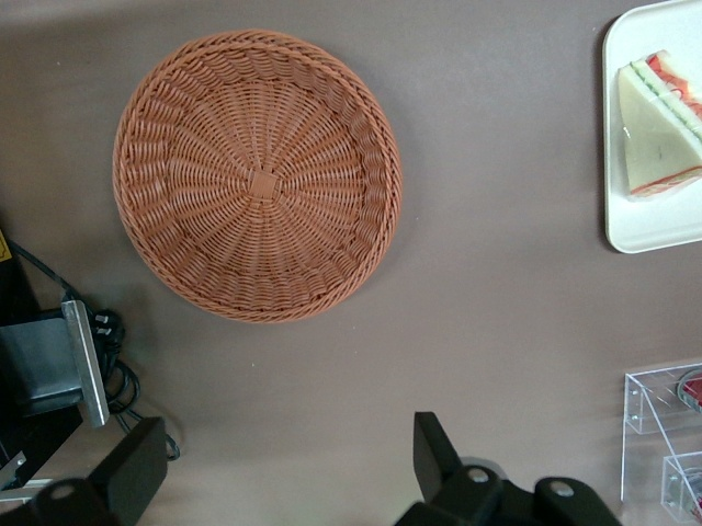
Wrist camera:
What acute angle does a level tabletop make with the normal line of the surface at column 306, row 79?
around 29 deg
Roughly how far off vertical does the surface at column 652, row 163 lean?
around 3 deg
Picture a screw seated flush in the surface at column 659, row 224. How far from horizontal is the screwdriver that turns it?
around 89 deg
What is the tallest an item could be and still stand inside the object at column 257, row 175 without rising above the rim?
around 0.046 m
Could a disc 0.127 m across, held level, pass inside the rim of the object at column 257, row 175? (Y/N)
Y
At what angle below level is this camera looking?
around 74 deg
